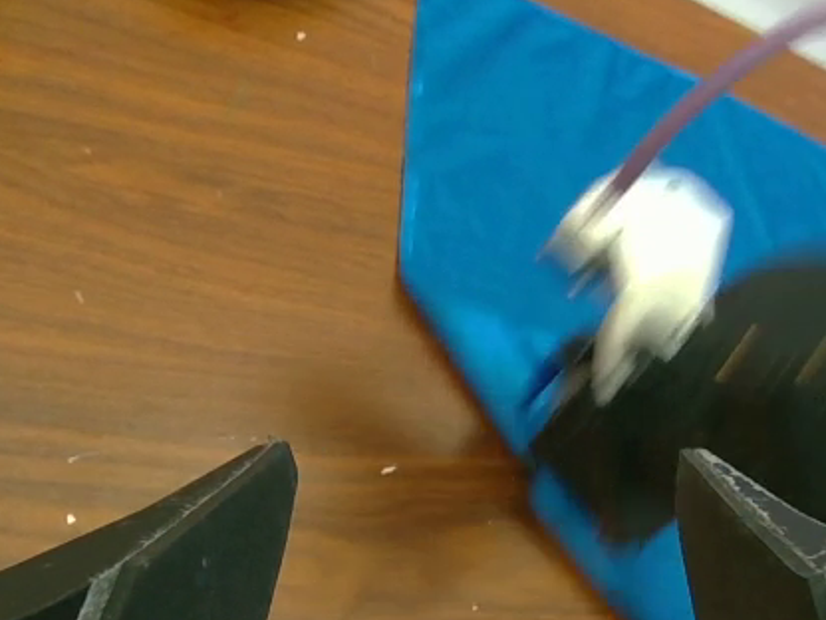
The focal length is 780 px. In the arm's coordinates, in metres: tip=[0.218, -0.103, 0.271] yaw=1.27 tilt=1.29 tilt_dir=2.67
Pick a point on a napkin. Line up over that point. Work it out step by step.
Napkin: pixel (493, 138)
Spot straight below the gripper: (212, 588)
Gap right in the picture ≈ 0.141 m
Gap up in the picture ≈ 0.305 m
Picture right, in the arm's axes = (cos(yaw), sin(yaw)) = (cos(1.27), sin(1.27)) = (0.296, 0.955)
Picture up, in the arm's axes = (-sin(yaw), cos(yaw)) = (-0.955, 0.296)
Move = gap right * picture right + gap up * picture up = 0.141 * (0.296, 0.955) + 0.305 * (-0.955, 0.296) = (-0.250, 0.225) m
Goal = tip + move = (0.218, -0.103) + (-0.250, 0.225) = (-0.032, 0.122) m
Length of the move = sqrt((-0.250)^2 + 0.225^2) = 0.336 m
Lined up already (within 0.02 m)? 0.336 >= 0.02, so no
